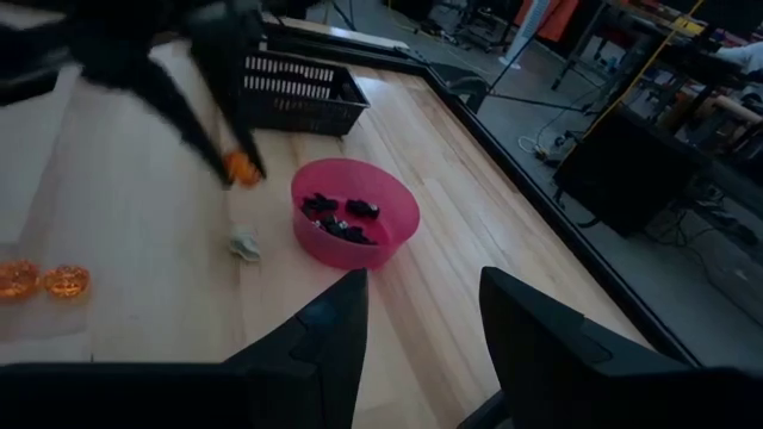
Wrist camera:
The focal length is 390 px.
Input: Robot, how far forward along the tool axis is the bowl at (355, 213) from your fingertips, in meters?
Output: Approximately 0.274 meters.
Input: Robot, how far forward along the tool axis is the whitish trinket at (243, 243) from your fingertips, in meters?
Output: Approximately 0.191 meters.
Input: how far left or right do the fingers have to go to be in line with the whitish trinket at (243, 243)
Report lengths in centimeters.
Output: 12.6 centimeters left.
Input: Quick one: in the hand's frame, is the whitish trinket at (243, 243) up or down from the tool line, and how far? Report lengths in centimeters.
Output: 7.6 centimeters down.
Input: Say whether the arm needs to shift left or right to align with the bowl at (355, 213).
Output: Left.
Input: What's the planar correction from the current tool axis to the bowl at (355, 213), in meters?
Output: 0.041 meters left and 0.081 meters down.
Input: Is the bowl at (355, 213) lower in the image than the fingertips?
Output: No.
